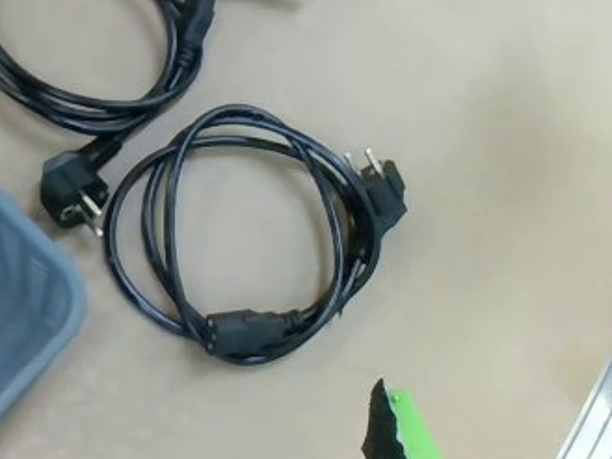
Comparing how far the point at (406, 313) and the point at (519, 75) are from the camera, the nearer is the point at (406, 313).
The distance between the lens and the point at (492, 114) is 21 in.
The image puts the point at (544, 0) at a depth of 23 in.
